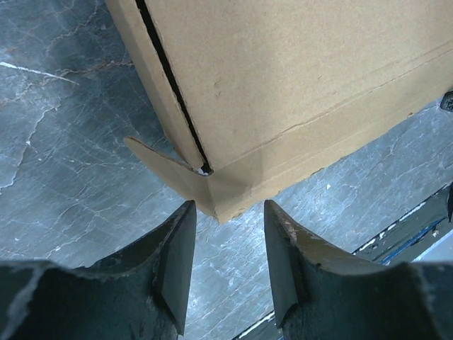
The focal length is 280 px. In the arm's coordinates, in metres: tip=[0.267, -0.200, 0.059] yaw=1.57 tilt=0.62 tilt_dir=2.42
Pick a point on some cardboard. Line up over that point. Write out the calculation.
Cardboard: pixel (284, 85)
Spot straight below the gripper: (226, 205)
Error right in the image: about 0.023 m
Error up in the image: about 0.063 m
Image right, in the arm's axes = (cos(yaw), sin(yaw)) = (cos(1.57), sin(1.57)) = (0.001, 1.000)
Image up, in the arm's axes = (-sin(yaw), cos(yaw)) = (-1.000, 0.001)
Move = error right * image right + error up * image up = 0.023 * (0.001, 1.000) + 0.063 * (-1.000, 0.001) = (-0.063, 0.023) m
Target = tip + move = (0.267, -0.200) + (-0.063, 0.023) = (0.204, -0.177) m
Length of the move = sqrt((-0.063)^2 + 0.023^2) = 0.067 m
Already lined up (within 0.02 m)? 0.067 >= 0.02, so no
